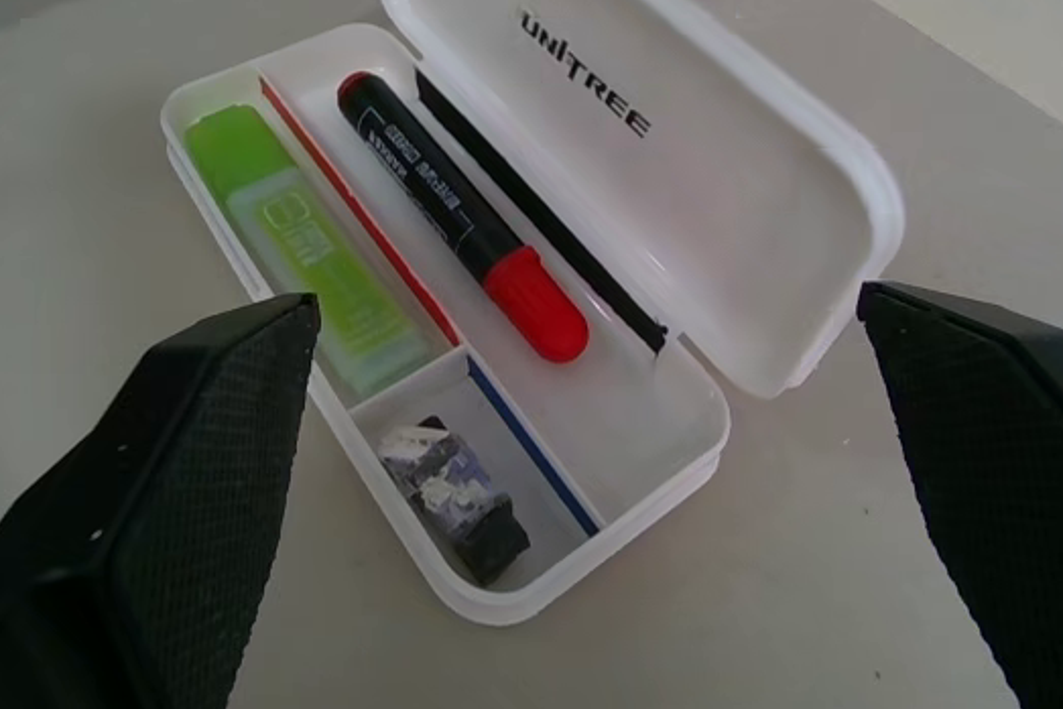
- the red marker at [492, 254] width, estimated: 0.7 inches.
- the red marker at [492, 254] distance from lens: 9.9 inches.
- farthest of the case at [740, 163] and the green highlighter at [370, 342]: The green highlighter.
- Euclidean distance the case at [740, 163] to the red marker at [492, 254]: 3.6 inches.
